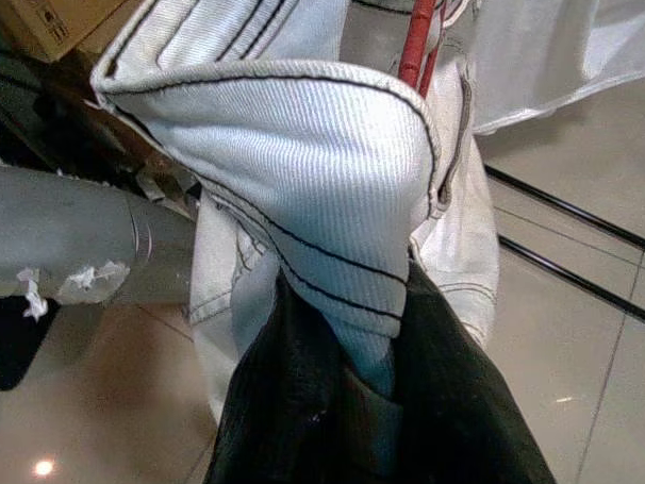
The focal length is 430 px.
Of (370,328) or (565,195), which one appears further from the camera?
(565,195)

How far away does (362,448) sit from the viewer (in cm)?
6.1

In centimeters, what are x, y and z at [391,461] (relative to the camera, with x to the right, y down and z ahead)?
(1.0, 3.1, 6.2)

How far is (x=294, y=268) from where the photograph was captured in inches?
2.54

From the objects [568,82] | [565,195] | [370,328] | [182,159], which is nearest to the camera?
[370,328]

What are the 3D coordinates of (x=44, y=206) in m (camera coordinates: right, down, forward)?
(-0.193, -0.024, 0.294)

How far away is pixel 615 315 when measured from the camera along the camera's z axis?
779 mm

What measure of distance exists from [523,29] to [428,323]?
591mm

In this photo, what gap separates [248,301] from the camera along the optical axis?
0.116m

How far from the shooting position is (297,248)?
63mm

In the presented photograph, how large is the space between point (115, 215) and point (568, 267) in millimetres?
807

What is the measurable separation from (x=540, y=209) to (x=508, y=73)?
37.5 cm

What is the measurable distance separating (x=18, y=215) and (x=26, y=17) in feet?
1.463

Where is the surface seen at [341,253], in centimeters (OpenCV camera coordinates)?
(0.3, 0.2, 5.9)

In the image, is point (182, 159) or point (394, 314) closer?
point (394, 314)

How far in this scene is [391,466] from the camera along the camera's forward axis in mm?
62

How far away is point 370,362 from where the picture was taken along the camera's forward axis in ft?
0.205

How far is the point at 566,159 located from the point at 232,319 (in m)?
0.988

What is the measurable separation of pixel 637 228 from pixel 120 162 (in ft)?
3.527

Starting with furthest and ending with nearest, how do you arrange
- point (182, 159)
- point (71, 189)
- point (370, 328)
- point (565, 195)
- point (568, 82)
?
point (565, 195), point (568, 82), point (71, 189), point (182, 159), point (370, 328)

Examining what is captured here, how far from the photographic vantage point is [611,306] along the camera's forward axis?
785 mm

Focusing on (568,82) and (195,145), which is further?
(568,82)

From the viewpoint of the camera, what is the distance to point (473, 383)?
0.058 metres
